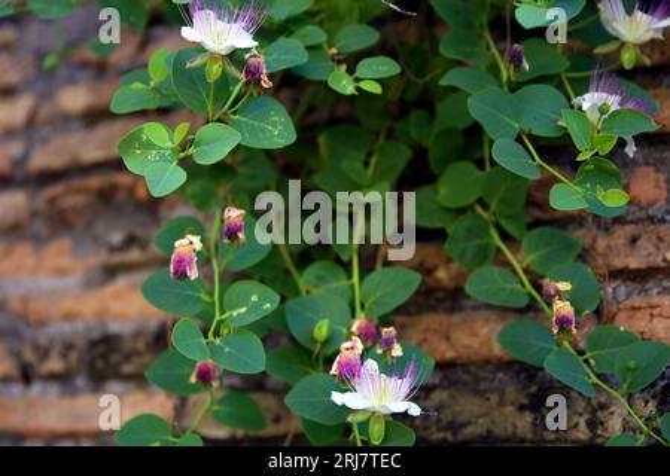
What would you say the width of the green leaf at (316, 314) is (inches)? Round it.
2 in
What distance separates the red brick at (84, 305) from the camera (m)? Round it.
1.39 m
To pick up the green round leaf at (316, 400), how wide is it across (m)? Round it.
0.04 m
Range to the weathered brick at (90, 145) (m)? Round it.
1.42 m
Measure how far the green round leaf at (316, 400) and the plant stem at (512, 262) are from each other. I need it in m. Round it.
0.20 m
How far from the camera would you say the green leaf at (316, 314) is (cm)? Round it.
117 cm
